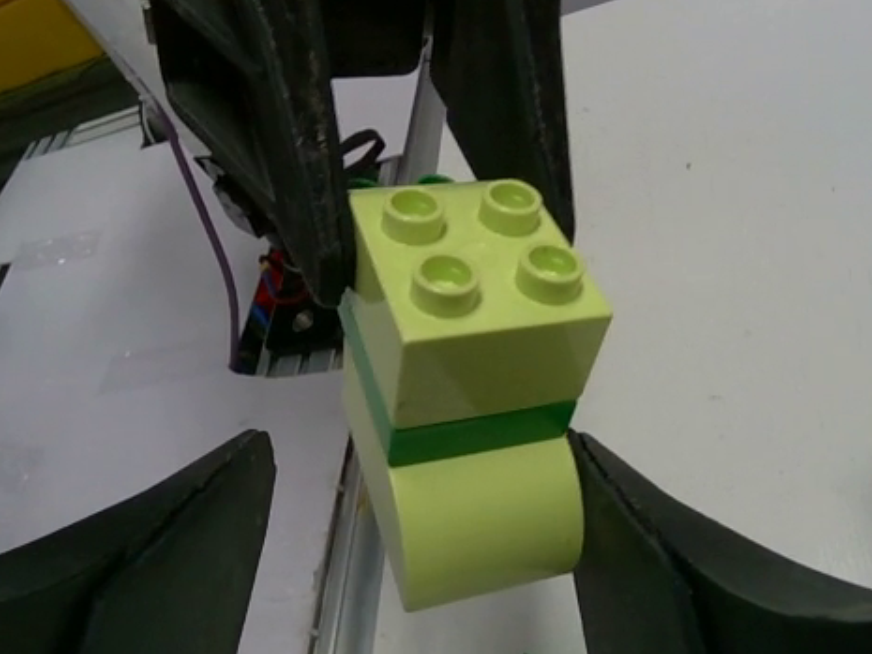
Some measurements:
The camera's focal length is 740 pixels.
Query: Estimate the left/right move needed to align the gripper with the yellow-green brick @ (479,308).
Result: It's 11 millimetres right.
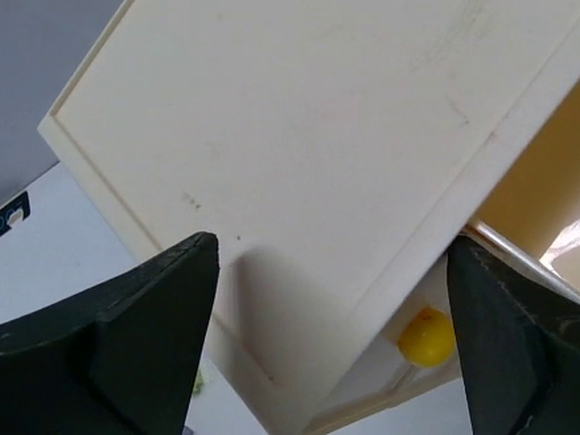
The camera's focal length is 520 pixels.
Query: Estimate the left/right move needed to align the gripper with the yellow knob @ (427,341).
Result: It's 31 millimetres right.
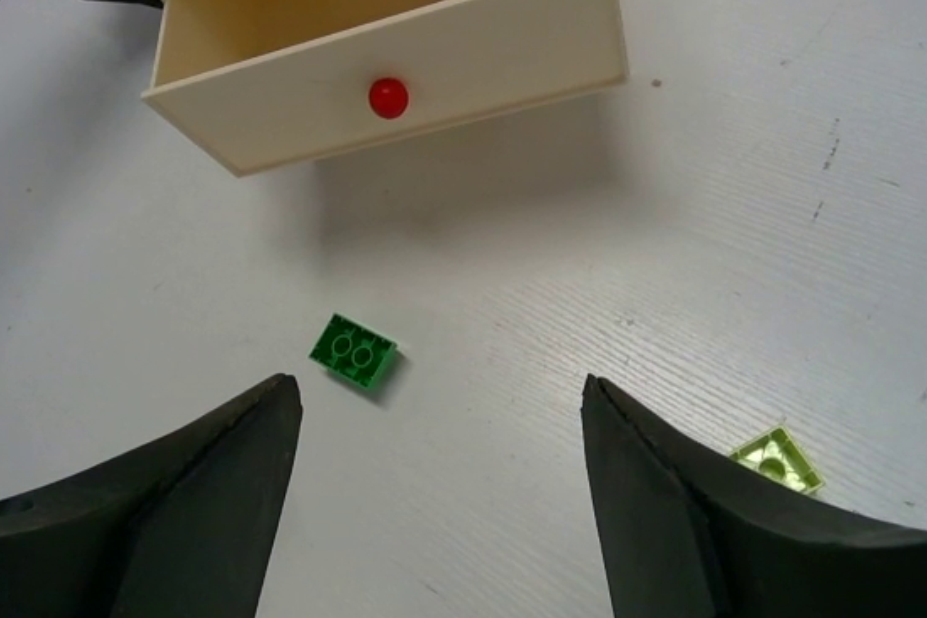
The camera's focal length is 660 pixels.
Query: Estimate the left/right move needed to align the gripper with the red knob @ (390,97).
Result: It's 32 millimetres left.
